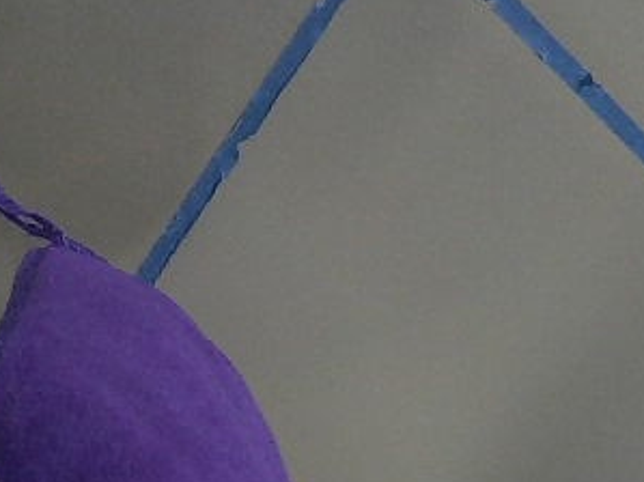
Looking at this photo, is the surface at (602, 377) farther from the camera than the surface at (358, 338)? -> Yes.
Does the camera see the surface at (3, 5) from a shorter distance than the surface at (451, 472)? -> Yes.
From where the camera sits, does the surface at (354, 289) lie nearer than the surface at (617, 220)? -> Yes.
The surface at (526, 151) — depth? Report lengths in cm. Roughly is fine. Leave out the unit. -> 45
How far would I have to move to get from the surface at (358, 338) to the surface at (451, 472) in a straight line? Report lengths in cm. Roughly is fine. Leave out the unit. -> 11
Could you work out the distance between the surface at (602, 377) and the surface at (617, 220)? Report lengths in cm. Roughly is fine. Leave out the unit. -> 9
